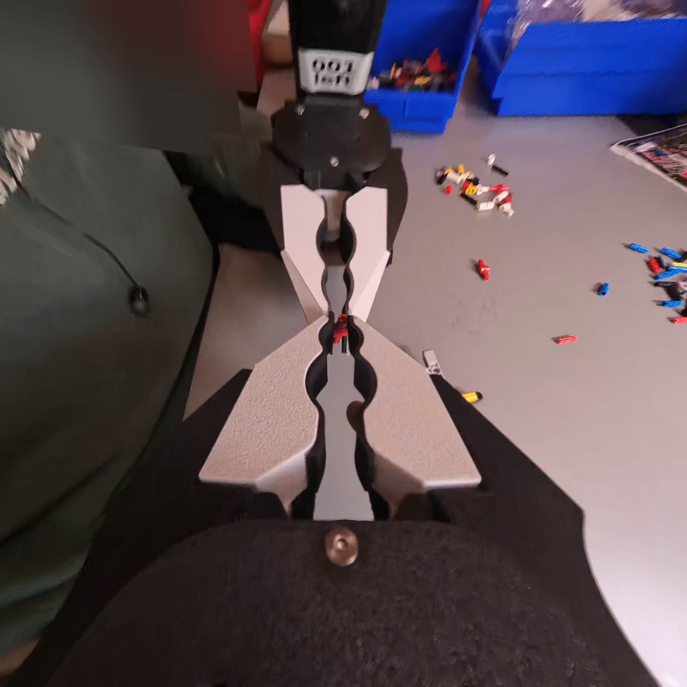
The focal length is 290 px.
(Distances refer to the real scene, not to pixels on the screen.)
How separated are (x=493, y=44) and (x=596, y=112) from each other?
0.22 meters

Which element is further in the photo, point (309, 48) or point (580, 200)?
point (580, 200)

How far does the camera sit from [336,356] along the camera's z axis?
0.25 meters

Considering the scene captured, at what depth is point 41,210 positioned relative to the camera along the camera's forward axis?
169 mm

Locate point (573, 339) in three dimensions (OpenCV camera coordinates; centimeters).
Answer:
(19.3, -0.4, 24.3)

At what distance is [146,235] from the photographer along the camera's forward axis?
23.2cm

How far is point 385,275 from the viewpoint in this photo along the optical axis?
293mm

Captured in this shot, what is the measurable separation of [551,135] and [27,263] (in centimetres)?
59.6

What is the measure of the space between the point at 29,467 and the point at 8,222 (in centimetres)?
13.5

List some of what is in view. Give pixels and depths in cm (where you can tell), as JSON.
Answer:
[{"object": "booklet", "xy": [662, 152], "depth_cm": 38.0}, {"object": "red pin", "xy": [340, 330]}]

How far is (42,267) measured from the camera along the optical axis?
0.17m

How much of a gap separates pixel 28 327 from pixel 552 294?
1.285ft

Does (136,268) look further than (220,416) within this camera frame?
Yes

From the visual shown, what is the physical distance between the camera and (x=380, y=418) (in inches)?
3.09

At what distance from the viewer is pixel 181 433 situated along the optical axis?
74mm

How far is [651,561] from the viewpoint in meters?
0.17

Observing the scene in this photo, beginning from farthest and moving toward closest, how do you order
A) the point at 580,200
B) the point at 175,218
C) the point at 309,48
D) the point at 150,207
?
1. the point at 580,200
2. the point at 175,218
3. the point at 150,207
4. the point at 309,48

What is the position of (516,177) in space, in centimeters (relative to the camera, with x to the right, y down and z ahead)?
(22.1, -21.2, 36.8)
